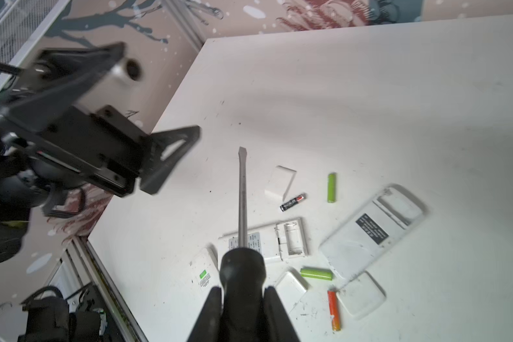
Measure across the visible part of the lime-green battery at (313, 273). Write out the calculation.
Physical size: about 4.4 cm
Opposite edges: (299, 272), (332, 275)
Size in the image = sqrt((332 - 299)^2 + (275 - 272)^2) = 33 px
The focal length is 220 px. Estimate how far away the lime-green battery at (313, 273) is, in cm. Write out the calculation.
Depth = focal length * physical size / size in the image = 220 * 4.4 / 33 = 29.3 cm
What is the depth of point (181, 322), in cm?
38.8
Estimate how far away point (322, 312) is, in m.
0.293
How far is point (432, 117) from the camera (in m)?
0.317
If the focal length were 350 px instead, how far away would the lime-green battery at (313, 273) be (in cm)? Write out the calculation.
Depth = focal length * physical size / size in the image = 350 * 4.4 / 33 = 46.7 cm
